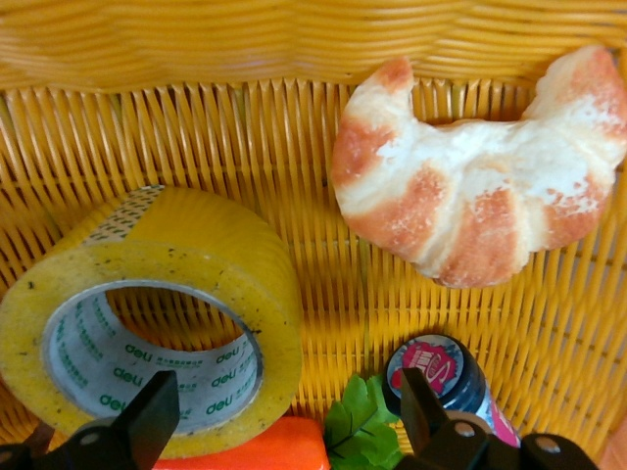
Query: Adding atmospheric haze in post, where far objects fade toward gray, which of the croissant at (479, 185) or the red-capped bottle at (436, 370) would keep more of its original color?
Result: The croissant
Query: Scanning the image from left to right, would you reach the tape at (147, 323) after or before the gripper?
Result: Before
Query: If this photo were printed on thin paper, held up to a light and viewed from the back, on which side would the tape at (147, 323) be: right or left?
Result: Right
